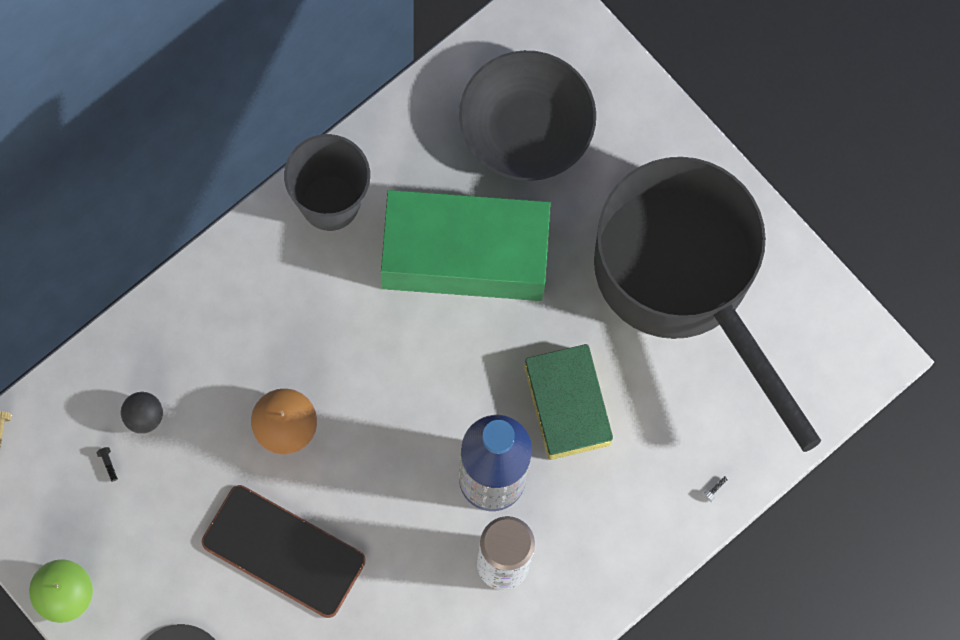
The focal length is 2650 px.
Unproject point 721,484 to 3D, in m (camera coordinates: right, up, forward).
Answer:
(0.246, -0.167, 2.694)

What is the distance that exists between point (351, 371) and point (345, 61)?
35.01 inches

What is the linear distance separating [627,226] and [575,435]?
238 millimetres

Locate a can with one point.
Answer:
(505, 552)

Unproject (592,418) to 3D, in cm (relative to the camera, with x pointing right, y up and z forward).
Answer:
(11.4, -10.0, 268.4)

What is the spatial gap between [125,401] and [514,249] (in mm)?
423

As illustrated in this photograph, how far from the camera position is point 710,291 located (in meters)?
2.749

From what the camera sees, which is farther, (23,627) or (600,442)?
(23,627)

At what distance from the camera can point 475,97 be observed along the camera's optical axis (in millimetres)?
2778

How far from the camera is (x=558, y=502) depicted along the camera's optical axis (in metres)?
2.694

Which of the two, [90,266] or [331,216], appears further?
[90,266]

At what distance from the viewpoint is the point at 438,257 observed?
2684 mm

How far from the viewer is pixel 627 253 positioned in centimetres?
275.7

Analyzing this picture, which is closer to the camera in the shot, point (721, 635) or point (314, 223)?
point (314, 223)

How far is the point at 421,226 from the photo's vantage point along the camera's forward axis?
8.832 feet

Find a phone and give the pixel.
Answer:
(283, 551)

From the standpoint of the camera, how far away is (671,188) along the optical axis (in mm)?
2776

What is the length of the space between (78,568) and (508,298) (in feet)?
1.703

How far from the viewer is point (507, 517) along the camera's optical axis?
2.556m
